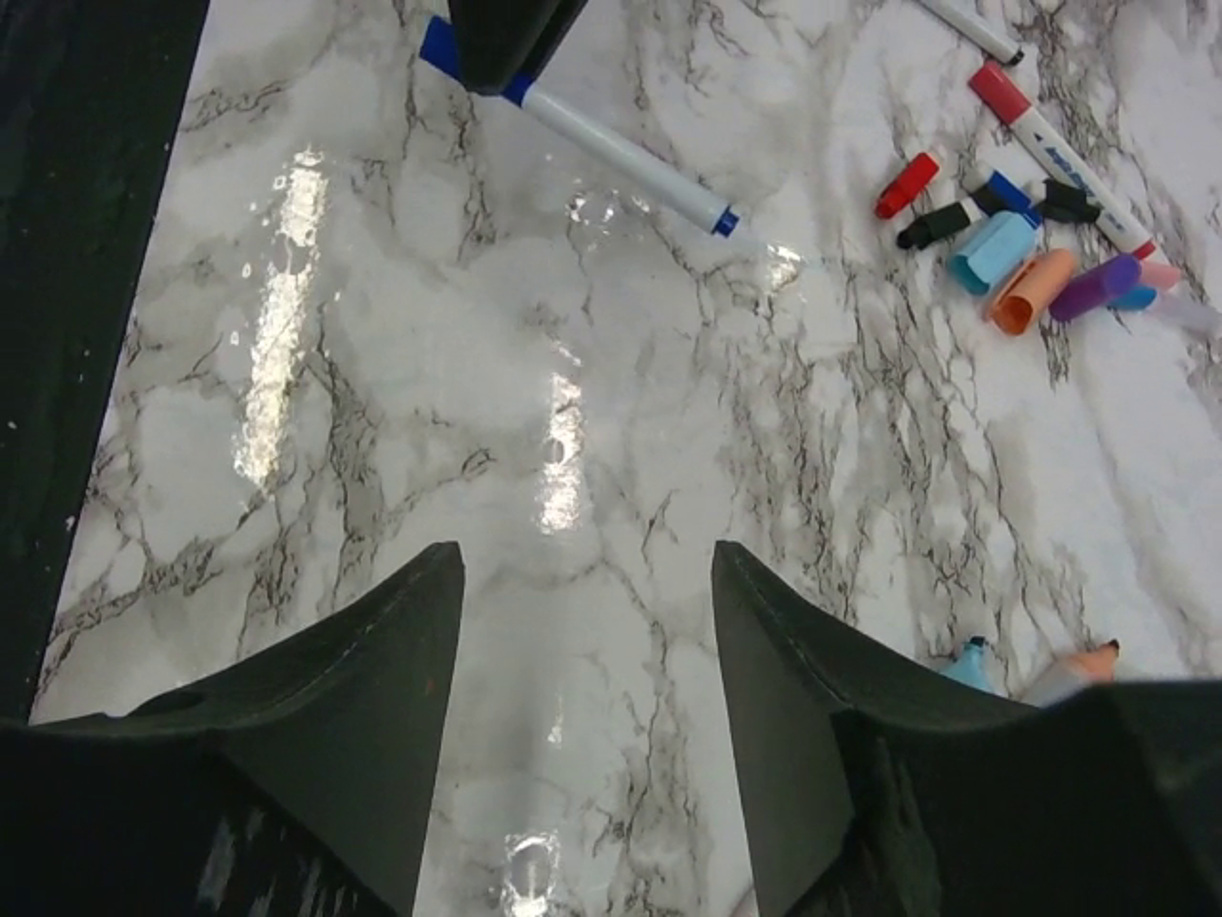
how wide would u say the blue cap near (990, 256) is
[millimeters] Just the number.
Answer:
24
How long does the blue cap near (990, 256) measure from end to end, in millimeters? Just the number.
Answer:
40
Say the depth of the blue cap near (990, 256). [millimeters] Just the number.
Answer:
325
